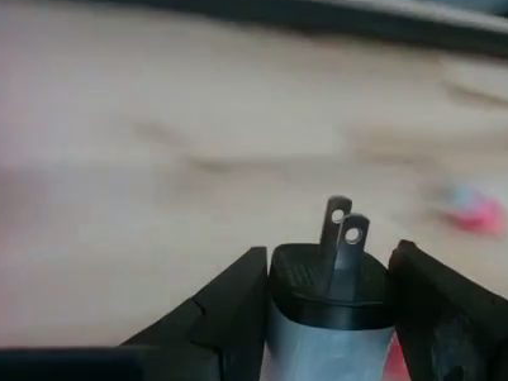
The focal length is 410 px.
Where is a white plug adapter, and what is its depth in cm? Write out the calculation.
Pixel: (322, 348)
Edge pixels: (270, 303), (393, 313)
Size in the image = sqrt((393 - 270)^2 + (313 - 303)^2) = 123 px
Actual size ≈ 2.6 cm
Depth = focal length * actual size / size in the image = 410 * 2.6 / 123 = 8.7 cm
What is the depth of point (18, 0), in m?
0.223
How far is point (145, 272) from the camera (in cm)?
23.5
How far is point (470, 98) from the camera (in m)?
0.375
